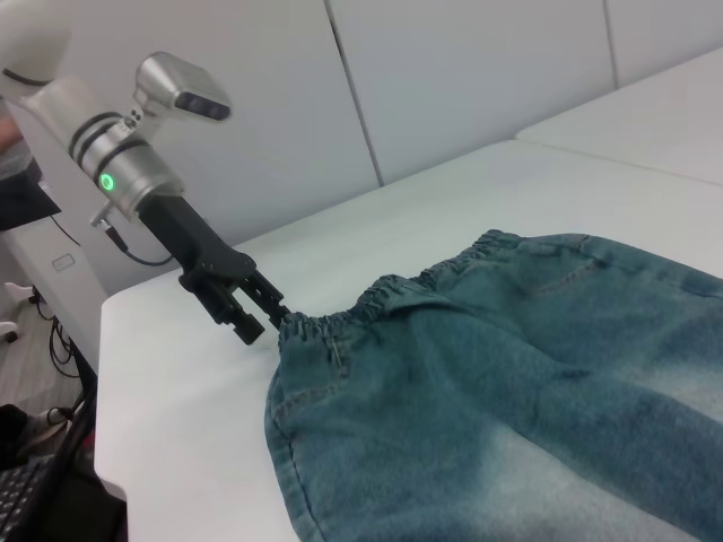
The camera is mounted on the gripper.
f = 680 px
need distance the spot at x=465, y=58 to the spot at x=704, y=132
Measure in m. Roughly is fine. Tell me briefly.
The distance is about 0.33 m.

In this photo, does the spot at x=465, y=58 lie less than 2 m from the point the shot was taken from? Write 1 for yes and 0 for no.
1

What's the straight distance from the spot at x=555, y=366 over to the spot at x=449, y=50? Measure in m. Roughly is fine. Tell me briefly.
Approximately 0.62 m.

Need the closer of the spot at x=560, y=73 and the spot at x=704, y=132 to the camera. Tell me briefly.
Pretty sure it's the spot at x=704, y=132.

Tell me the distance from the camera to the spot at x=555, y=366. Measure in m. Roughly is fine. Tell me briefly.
Roughly 0.47 m from the viewpoint.

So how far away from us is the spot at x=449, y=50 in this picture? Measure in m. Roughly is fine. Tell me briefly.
The camera is 0.96 m from the spot at x=449, y=50.

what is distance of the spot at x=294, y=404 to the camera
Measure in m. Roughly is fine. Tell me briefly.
Depth: 0.52 m.

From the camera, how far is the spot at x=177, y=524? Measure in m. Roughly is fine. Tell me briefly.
0.46 m, roughly.

